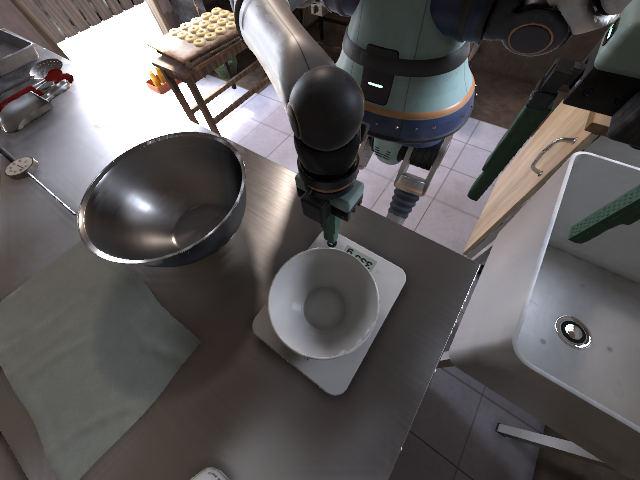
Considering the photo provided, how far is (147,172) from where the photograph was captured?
0.467 metres

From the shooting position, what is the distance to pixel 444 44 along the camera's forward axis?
0.465 m

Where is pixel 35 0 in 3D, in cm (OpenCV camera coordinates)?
(-321.7, -270.8, 277.2)

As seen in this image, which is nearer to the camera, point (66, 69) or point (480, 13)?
point (480, 13)

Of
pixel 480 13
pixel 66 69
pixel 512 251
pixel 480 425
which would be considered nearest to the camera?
pixel 480 13

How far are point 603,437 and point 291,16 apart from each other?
827 millimetres

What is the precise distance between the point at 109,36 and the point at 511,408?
16.830 ft

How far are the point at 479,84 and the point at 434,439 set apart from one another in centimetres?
260.9

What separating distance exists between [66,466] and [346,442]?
375mm

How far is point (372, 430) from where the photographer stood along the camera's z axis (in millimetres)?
326

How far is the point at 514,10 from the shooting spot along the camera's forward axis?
0.375m

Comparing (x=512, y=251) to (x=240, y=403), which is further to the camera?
(x=512, y=251)

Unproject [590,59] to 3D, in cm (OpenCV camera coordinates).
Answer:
(15.7, -10.5, 14.3)

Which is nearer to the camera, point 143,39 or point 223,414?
point 223,414

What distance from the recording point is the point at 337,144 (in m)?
0.219

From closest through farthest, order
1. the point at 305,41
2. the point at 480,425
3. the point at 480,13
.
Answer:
1. the point at 305,41
2. the point at 480,13
3. the point at 480,425

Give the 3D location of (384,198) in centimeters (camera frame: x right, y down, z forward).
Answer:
(42.6, -27.4, 161.9)

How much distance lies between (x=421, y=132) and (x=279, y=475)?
676 mm

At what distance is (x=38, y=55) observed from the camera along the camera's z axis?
35.14 inches

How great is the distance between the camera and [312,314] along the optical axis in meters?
0.377

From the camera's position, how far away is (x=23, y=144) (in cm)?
66.1

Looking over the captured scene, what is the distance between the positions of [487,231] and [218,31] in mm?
1915

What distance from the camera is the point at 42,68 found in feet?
2.762
